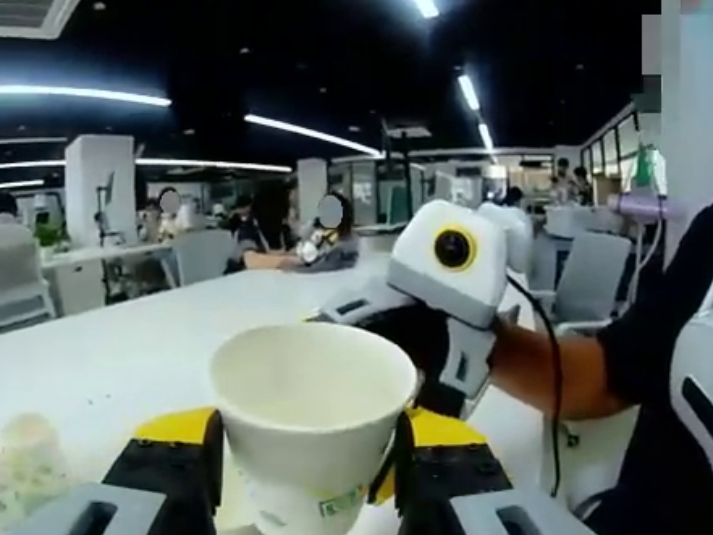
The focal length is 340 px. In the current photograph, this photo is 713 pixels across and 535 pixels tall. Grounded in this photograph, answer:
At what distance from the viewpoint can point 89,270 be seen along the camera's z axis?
7.338ft

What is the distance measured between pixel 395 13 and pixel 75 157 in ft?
16.713

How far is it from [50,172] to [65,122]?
52.31 inches

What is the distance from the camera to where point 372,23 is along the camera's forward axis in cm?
249.5

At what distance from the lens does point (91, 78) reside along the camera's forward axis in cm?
237.0

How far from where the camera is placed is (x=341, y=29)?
2.593 metres

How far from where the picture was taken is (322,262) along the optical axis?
56.64 inches

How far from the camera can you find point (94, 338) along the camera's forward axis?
640 mm

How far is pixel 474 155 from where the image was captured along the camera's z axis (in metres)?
5.390

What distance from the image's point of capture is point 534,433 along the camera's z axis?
357mm

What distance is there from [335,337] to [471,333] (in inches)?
4.06

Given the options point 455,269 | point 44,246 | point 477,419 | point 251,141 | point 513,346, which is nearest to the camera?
point 455,269

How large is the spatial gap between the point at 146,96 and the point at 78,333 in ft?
12.375

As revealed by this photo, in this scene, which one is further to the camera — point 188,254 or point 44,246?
point 44,246

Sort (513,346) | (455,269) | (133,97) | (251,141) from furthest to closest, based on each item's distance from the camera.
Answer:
(251,141)
(133,97)
(513,346)
(455,269)

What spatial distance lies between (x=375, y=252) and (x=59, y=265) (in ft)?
7.921

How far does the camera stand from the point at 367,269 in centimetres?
143.5

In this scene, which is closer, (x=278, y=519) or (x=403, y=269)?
(x=278, y=519)

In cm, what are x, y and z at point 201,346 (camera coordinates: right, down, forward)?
(-32.2, 17.0, 65.4)

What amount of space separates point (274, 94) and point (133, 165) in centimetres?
280.5

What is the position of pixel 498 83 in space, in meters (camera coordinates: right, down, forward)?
(1.932, -2.356, 3.733)

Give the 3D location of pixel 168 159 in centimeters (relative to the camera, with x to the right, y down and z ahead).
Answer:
(-303.1, -177.8, 479.0)

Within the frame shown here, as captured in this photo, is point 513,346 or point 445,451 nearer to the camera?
point 445,451
